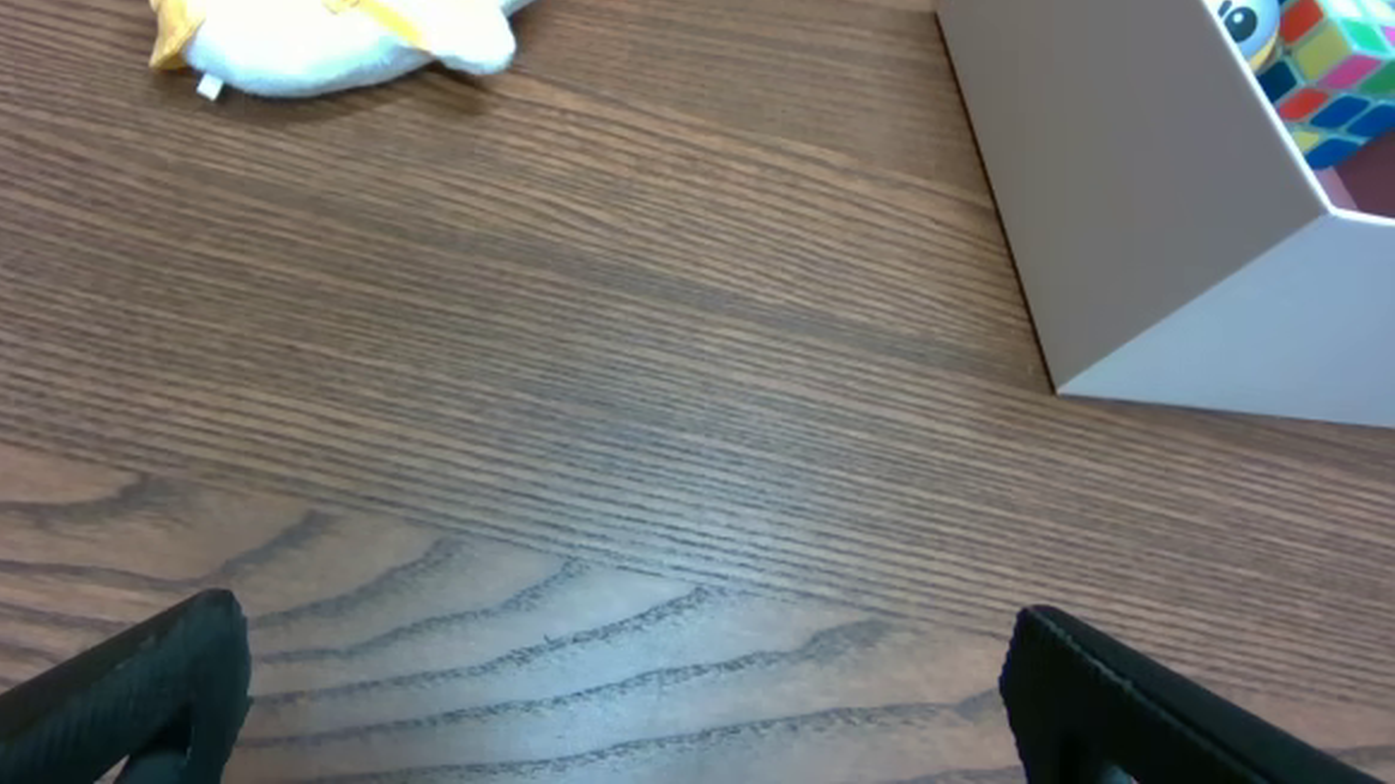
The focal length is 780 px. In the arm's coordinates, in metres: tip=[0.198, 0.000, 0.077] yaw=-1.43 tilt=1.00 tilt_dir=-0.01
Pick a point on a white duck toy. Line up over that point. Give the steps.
White duck toy: at (305, 5)
Where the gripper would land: (535, 705)
Error right in the image ≈ -0.079 m
Error up in the image ≈ 0.171 m
Image right, in the arm's axes = (cos(yaw), sin(yaw)) = (cos(-1.43), sin(-1.43)) = (0.140, -0.990)
Image up, in the arm's axes = (-sin(yaw), cos(yaw)) = (0.990, 0.140)
Move = error right × image right + error up × image up = -0.079 × (0.140, -0.990) + 0.171 × (0.990, 0.140) = (0.158, 0.102) m
New position = tip + move = (0.198, 0.000) + (0.158, 0.102) = (0.356, 0.102) m
Length of the move = √(0.158² + 0.102²) = 0.188 m
Lined up already (within 0.02 m)? 0.188 ≥ 0.02, so no
